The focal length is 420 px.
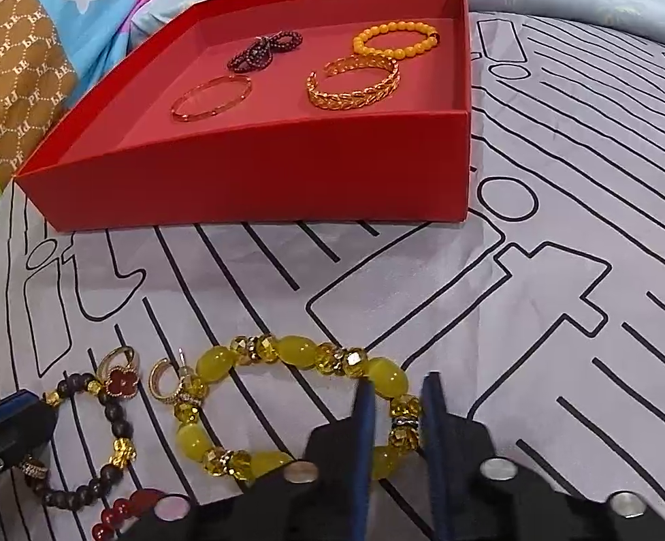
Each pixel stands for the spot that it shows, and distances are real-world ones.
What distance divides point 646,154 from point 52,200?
12.33 inches

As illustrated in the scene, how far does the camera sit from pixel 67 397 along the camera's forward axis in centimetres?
15.3

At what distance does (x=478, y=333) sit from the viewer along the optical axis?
0.427 feet

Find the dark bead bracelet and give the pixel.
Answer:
(115, 422)

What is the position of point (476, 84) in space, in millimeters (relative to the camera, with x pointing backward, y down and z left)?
(-217, -109, -80)

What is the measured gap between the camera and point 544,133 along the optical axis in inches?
7.17

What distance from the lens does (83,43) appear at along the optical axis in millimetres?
368

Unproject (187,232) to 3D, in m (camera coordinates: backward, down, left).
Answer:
(-0.190, -0.018, 0.069)

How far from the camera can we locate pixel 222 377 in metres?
0.143

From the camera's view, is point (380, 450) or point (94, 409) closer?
point (380, 450)

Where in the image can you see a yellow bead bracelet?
(295,351)

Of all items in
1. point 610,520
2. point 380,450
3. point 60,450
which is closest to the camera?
point 610,520

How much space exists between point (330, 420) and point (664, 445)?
10.6 cm

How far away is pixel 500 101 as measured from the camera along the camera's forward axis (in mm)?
204

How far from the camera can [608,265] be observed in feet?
0.433

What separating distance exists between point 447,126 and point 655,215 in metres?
0.104

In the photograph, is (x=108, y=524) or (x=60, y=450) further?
(x=60, y=450)

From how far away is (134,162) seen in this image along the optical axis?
0.529 feet

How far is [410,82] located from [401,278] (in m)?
0.142

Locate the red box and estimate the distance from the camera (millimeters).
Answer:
(261, 177), 157 millimeters
